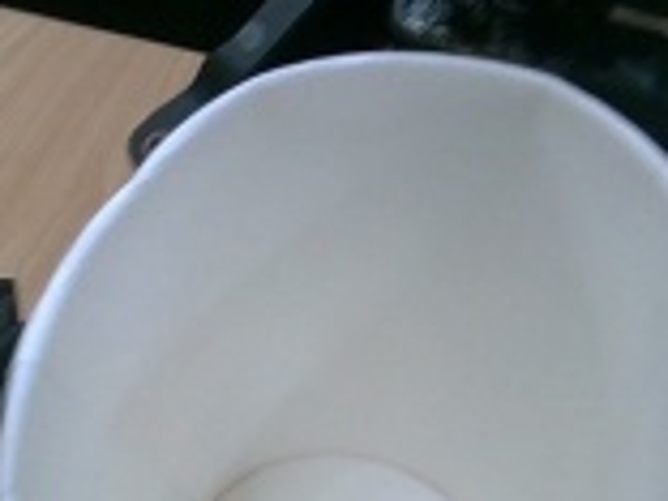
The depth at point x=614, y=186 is 10.0 centimetres.
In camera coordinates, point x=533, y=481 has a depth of 11.6 centimetres.
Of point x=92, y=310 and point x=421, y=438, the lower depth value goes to point x=92, y=310.
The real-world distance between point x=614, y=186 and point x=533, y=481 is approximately 3.9 centimetres.
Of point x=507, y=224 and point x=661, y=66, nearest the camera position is point x=507, y=224.
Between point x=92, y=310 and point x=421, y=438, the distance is 5.6 centimetres.
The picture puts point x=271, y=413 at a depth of 12.9 centimetres.
